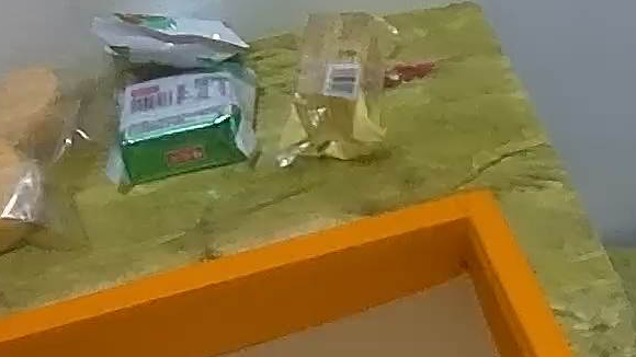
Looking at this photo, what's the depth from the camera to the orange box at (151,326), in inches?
15.7 in
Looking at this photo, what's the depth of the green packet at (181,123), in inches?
19.4 in
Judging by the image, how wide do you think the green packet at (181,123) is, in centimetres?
8.9 cm
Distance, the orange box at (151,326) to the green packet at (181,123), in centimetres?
15.3 cm
